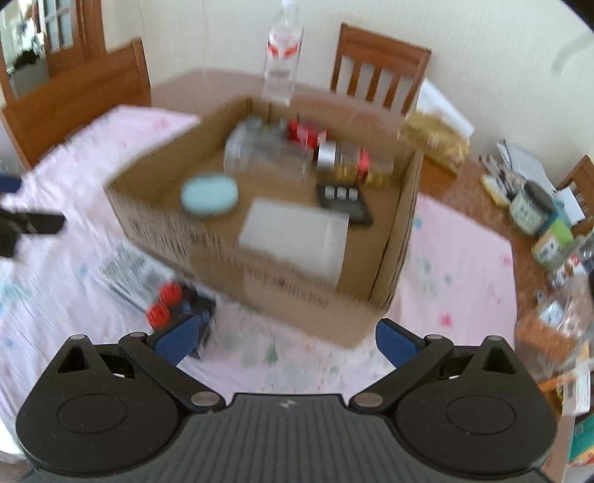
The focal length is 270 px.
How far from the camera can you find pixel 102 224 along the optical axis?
264 mm

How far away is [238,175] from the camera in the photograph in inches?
12.24

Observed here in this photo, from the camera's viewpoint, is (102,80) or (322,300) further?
(102,80)

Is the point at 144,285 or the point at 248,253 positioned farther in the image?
the point at 144,285

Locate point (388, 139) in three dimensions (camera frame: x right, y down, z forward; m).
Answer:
(0.124, -0.142, 0.304)

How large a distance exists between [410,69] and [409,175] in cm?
91.4

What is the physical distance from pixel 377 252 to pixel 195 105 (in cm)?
43.4

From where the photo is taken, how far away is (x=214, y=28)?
102.2 cm

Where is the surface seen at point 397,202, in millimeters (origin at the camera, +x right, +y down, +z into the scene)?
(135, -64, 316)

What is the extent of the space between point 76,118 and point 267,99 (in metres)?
0.460

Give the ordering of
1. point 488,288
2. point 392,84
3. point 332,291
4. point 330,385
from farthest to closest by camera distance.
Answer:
1. point 392,84
2. point 488,288
3. point 330,385
4. point 332,291

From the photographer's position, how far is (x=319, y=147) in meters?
0.297

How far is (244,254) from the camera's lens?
0.169 meters

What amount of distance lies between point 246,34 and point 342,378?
1434 mm

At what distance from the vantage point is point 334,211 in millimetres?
275

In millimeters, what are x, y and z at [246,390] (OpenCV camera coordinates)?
(-31, 103, 190)

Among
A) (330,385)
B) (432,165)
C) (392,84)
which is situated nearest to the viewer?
(330,385)

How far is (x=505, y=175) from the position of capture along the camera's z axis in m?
0.433

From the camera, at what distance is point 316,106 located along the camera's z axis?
1.612ft

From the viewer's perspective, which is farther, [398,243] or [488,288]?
[488,288]

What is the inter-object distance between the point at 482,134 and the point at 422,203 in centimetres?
103.8

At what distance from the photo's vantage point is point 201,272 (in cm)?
21.9

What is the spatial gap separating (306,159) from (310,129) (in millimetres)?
64
